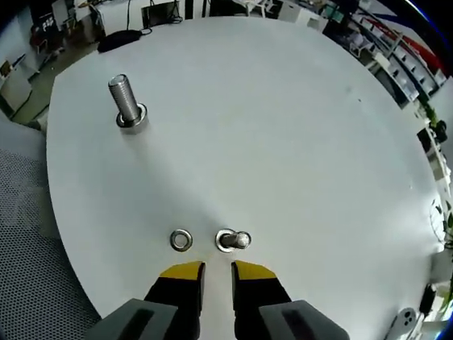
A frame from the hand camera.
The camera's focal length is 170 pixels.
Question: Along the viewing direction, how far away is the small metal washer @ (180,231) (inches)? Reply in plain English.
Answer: The depth of the small metal washer @ (180,231) is 5.5 inches.

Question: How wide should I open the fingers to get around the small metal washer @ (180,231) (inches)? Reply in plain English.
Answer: From the image, the width of the small metal washer @ (180,231) is estimated at 0.7 inches.

